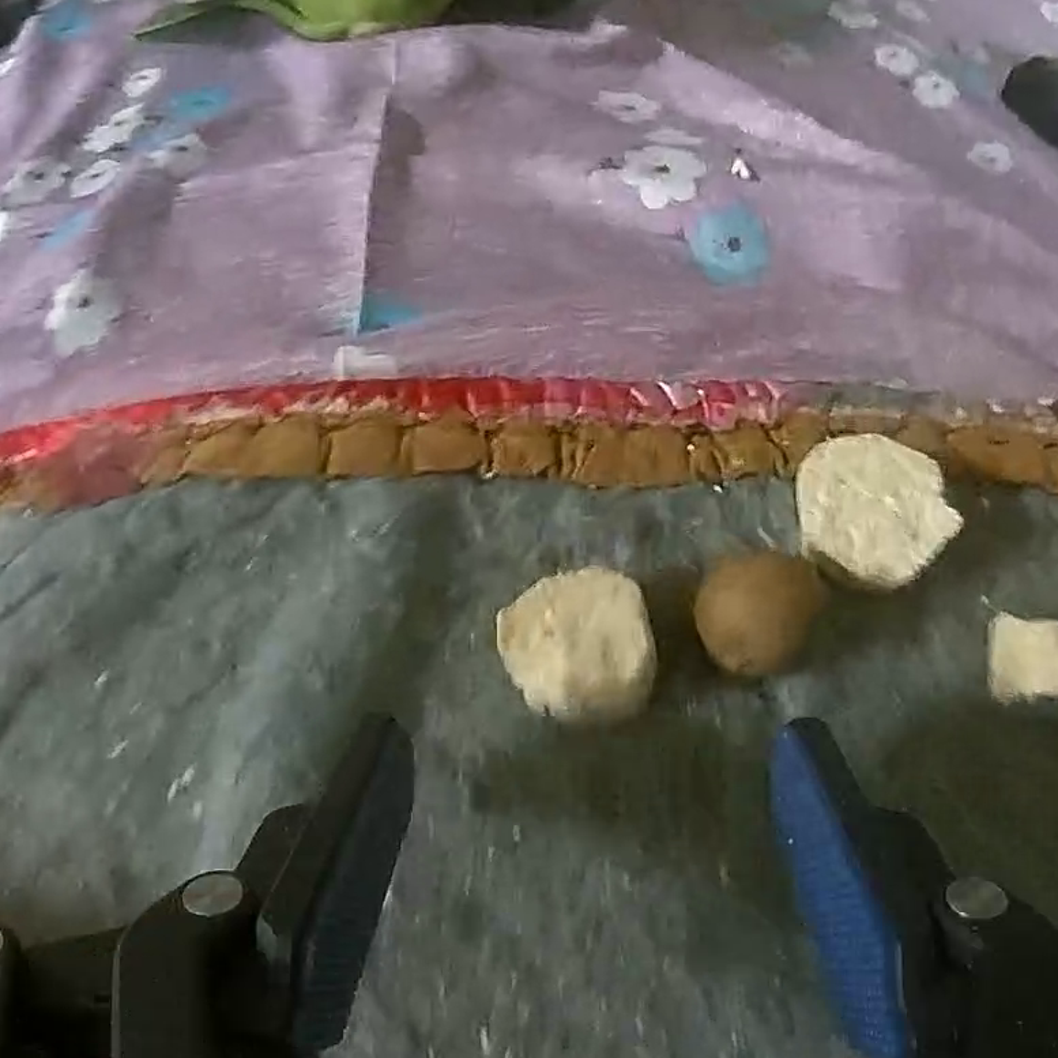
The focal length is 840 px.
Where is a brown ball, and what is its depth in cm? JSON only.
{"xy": [757, 613], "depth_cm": 13.1}
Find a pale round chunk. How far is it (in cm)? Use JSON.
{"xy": [576, 647], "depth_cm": 13.0}
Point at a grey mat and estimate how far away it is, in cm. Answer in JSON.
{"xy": [165, 631], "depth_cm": 14.0}
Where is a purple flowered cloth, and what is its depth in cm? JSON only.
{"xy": [533, 195], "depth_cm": 21.1}
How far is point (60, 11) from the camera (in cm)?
28.9
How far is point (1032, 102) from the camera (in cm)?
26.1
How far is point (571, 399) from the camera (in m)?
0.166
